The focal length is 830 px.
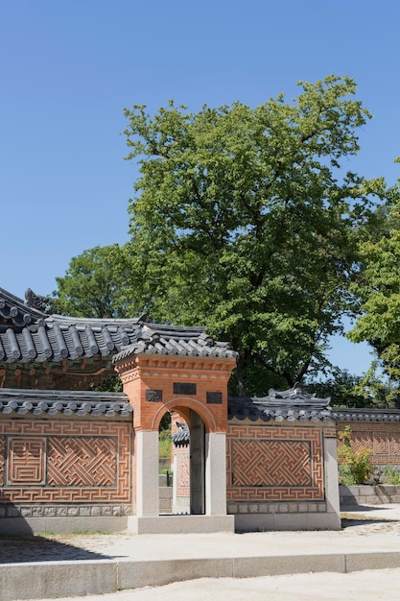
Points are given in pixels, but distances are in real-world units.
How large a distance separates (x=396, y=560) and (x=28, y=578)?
206 inches

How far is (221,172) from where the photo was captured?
104ft

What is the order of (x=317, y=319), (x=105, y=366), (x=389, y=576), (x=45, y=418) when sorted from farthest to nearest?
(x=317, y=319), (x=105, y=366), (x=45, y=418), (x=389, y=576)

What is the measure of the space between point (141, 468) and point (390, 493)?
437 inches

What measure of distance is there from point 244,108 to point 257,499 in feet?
63.3

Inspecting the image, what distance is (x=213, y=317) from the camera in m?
31.2

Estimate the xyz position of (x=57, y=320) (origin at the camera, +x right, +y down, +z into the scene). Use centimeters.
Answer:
(-351, 48, 2034)

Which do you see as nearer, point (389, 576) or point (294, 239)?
point (389, 576)

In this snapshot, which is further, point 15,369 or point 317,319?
point 317,319

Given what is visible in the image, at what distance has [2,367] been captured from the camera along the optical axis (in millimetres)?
17719

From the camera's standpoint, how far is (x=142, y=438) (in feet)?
53.8

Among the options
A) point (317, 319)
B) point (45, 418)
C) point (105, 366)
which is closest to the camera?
point (45, 418)

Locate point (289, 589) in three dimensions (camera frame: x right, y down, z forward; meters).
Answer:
(1.06, 3.44, 9.84)

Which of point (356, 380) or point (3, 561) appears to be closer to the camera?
point (3, 561)

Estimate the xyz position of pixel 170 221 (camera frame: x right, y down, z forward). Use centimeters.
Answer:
(-119, -318, 3325)

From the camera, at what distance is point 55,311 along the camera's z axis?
155 feet

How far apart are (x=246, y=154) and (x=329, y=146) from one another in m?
4.57

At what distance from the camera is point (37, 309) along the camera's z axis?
70.6ft

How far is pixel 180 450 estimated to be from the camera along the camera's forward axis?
2073 centimetres

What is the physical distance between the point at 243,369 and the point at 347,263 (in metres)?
6.82

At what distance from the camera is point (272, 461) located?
17.6 meters

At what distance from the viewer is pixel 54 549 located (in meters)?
13.0

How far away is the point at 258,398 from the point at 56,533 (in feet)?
17.3
